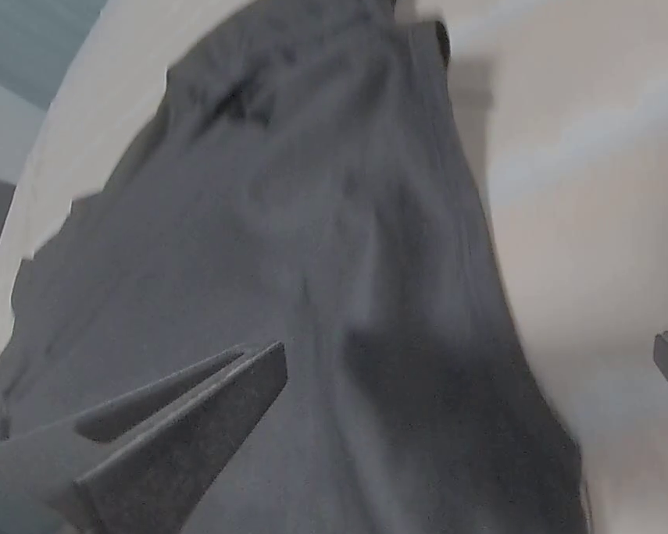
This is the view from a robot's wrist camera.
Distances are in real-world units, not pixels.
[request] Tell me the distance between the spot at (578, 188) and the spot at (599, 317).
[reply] about 3.9 cm
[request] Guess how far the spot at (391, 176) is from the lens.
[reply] about 13.2 cm
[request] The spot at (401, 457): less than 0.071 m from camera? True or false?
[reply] false
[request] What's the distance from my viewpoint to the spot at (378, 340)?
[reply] about 13.2 cm
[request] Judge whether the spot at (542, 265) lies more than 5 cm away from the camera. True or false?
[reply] true
